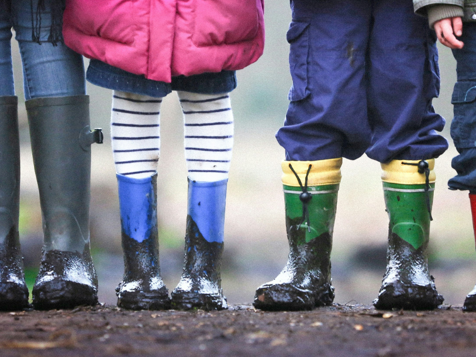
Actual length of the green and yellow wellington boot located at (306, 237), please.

0.25 meters

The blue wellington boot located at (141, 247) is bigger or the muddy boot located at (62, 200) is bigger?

the muddy boot

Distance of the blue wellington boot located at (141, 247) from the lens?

1.76 meters

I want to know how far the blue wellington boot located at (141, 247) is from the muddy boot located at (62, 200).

0.15 meters

